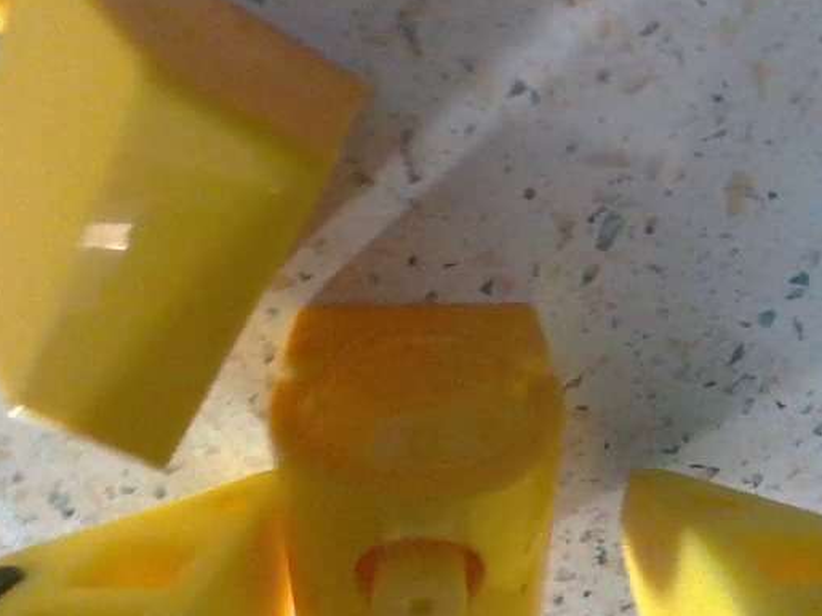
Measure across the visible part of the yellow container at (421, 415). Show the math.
True size ≈ 3.0 cm
Edge pixels: (285, 476), (555, 476)
Size in pixels = 555 - 285 = 270 px
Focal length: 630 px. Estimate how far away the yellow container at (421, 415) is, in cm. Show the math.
Distance = focal length * true size / size in pixels = 630 * 3.0 / 270 = 7.0 cm
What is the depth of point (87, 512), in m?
0.096
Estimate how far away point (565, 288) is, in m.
0.083
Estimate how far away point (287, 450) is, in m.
0.067
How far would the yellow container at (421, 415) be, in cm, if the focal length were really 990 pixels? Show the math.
Distance = focal length * true size / size in pixels = 990 * 3.0 / 270 = 11.0 cm
